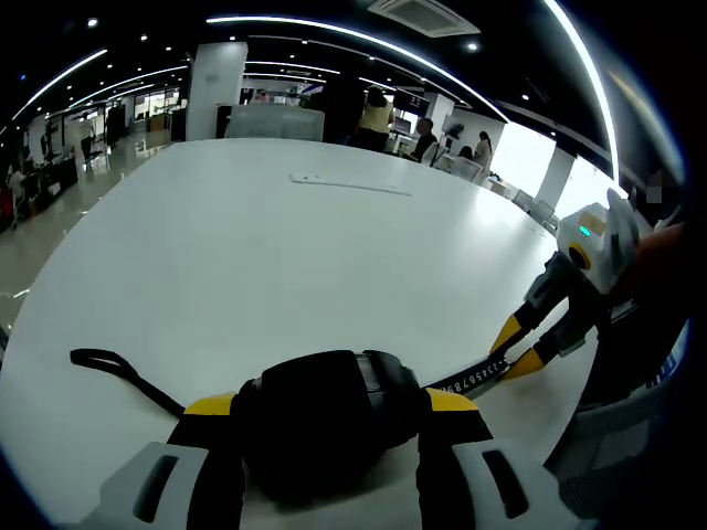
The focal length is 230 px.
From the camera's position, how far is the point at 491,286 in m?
0.286

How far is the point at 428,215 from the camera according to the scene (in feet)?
1.369

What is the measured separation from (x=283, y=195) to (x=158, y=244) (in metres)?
0.211

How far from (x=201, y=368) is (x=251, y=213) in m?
0.227

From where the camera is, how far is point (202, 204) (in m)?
0.303

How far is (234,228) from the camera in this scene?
27.0 cm

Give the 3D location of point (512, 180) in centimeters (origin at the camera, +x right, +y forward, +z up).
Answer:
(406.0, 411.8, 236.4)

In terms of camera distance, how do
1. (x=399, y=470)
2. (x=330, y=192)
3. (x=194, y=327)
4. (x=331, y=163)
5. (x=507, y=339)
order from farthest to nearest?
(x=331, y=163) > (x=330, y=192) > (x=507, y=339) > (x=194, y=327) > (x=399, y=470)

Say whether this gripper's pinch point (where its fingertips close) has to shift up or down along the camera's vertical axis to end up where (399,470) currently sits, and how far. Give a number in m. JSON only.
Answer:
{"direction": "down", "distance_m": 0.067}

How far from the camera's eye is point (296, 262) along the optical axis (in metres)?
0.244

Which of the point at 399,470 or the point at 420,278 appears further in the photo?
the point at 420,278

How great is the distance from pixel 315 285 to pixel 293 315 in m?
0.042

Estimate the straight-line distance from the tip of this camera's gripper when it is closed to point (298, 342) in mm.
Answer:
71

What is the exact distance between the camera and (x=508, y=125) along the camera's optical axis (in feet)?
11.963

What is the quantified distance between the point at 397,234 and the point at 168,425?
343 mm

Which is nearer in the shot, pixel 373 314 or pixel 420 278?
pixel 373 314

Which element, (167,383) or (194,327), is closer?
(167,383)

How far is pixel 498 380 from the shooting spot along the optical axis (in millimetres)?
174

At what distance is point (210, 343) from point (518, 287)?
42.0 centimetres

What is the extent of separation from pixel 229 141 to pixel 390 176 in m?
0.574

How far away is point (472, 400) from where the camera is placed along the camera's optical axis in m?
0.157

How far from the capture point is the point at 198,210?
0.953 ft

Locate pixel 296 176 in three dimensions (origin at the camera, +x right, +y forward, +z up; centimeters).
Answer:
(-9.1, 44.0, 21.1)

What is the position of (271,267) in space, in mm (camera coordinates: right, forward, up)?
(-71, 231, 12)

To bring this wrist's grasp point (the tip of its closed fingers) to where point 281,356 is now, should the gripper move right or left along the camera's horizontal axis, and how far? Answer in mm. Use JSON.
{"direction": "left", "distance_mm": 48}

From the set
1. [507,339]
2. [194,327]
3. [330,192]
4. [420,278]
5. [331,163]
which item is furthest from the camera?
[331,163]

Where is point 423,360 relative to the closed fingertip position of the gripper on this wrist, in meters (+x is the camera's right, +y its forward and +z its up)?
(0.066, 0.067, -0.010)
